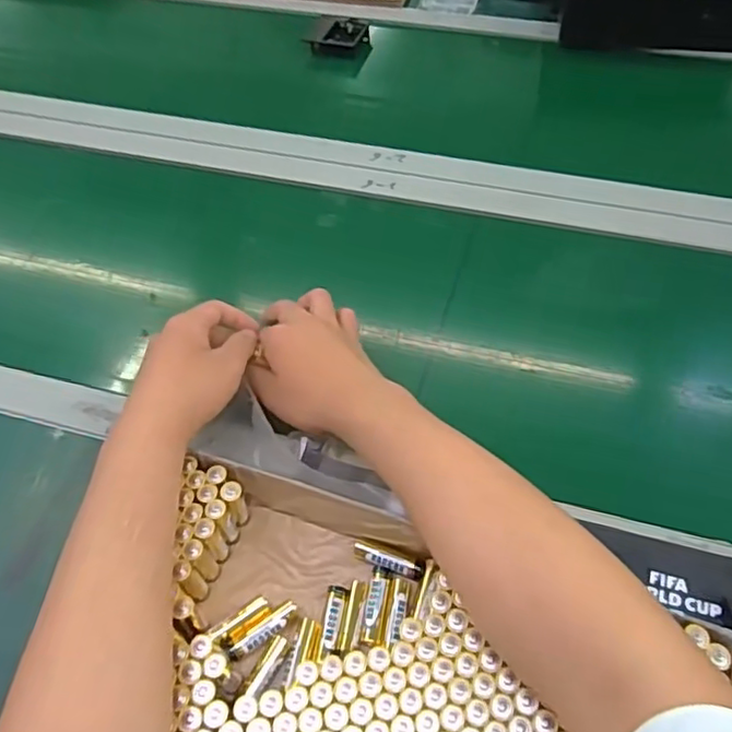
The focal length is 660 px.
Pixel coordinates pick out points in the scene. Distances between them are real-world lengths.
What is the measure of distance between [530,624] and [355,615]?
13.5 centimetres

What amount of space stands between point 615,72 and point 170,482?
88.1 cm

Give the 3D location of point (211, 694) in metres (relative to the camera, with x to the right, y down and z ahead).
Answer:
(-0.086, 0.185, 0.392)

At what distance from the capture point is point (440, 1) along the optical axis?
36.94 inches

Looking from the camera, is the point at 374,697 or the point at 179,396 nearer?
the point at 374,697

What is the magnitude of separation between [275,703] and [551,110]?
915mm

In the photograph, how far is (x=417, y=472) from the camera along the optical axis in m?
0.413

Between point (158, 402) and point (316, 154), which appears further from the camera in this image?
point (316, 154)

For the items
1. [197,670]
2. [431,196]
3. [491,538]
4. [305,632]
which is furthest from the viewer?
[431,196]

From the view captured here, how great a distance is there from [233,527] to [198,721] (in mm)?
131

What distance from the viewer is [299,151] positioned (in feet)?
2.519

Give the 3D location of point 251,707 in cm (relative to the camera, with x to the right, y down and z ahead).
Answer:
(-6.3, 19.0, 38.7)

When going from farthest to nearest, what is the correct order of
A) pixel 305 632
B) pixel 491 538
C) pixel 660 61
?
pixel 660 61 → pixel 305 632 → pixel 491 538

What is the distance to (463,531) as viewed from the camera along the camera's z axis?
381 mm

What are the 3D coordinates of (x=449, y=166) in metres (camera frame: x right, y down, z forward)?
(0.097, -0.230, 0.736)

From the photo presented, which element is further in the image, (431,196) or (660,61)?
(660,61)

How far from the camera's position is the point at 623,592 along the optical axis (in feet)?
1.083

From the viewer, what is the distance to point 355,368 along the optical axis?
0.500 m

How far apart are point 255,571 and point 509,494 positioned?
0.686 feet

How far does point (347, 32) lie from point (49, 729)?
2.910 ft

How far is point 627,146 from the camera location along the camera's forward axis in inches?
37.82

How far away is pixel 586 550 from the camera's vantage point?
1.118ft

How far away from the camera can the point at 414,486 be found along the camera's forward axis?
0.416 meters
